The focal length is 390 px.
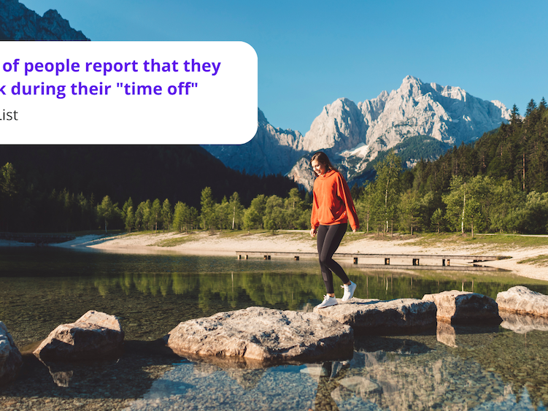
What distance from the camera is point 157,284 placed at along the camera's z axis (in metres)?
18.7

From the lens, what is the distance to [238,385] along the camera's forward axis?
5268 millimetres

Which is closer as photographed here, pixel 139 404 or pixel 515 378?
pixel 139 404

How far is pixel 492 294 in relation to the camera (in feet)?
52.8

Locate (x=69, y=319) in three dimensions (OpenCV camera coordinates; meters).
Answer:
(-5.40, 3.01, 9.98)

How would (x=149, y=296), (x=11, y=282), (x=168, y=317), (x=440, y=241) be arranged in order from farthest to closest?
1. (x=440, y=241)
2. (x=11, y=282)
3. (x=149, y=296)
4. (x=168, y=317)

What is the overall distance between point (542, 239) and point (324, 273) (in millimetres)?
42348

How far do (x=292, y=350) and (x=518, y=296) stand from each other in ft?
28.6

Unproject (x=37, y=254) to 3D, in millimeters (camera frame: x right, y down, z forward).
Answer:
(-31241, 6473, 49688)

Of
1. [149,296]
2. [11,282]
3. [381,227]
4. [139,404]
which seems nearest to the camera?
[139,404]

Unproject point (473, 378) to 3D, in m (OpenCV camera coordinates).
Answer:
(2.90, 2.53, 5.78)

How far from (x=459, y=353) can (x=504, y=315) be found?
513 centimetres

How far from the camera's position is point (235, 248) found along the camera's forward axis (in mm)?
71687

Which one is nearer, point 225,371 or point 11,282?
point 225,371

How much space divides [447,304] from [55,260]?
37003 millimetres

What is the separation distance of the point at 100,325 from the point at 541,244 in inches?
1723

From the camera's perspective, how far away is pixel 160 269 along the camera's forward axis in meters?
29.3

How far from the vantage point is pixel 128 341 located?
781 cm

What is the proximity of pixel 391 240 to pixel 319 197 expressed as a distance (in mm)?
53502

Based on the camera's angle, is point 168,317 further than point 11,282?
No

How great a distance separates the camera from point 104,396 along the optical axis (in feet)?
15.8

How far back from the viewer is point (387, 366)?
20.7 ft

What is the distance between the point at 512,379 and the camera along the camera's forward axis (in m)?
5.74
